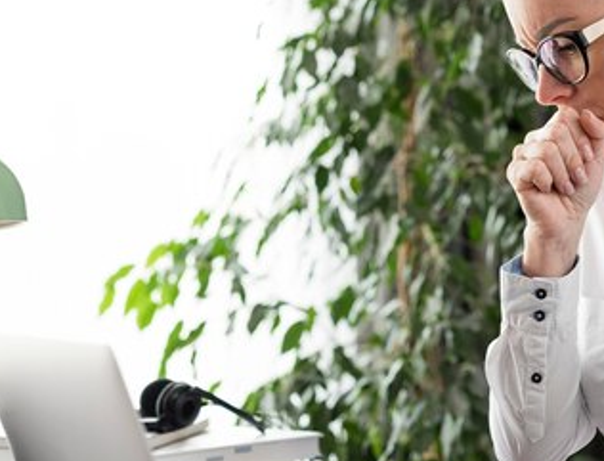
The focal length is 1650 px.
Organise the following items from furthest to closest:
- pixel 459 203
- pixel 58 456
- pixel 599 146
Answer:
pixel 459 203 > pixel 599 146 > pixel 58 456

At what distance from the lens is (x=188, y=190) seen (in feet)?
9.89

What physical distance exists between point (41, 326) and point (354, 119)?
65cm

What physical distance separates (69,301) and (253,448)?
1.20 metres

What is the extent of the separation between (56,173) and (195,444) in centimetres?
125

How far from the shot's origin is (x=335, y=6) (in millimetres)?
2864

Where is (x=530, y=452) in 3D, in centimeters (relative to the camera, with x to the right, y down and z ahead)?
(25, 24, 177)

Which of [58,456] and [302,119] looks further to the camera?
[302,119]

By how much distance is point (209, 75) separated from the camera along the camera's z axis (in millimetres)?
3052

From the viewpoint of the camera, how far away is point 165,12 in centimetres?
303

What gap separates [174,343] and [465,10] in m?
0.75

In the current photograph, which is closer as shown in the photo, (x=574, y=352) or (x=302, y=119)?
(x=574, y=352)

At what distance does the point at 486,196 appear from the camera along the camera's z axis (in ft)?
9.03

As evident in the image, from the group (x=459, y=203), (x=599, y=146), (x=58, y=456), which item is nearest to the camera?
(x=58, y=456)

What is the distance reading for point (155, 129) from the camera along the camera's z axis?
2998mm

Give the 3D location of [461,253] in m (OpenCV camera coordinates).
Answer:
(0.32, 0.05, 3.29)

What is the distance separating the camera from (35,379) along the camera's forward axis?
131 cm

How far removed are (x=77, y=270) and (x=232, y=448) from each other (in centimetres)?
123

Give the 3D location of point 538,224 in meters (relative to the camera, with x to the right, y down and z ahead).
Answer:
(0.24, -0.01, 1.66)

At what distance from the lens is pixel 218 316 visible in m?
3.05

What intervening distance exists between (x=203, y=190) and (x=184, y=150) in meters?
0.08

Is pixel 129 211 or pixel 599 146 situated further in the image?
pixel 129 211

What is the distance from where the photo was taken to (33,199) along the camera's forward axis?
2.88 metres
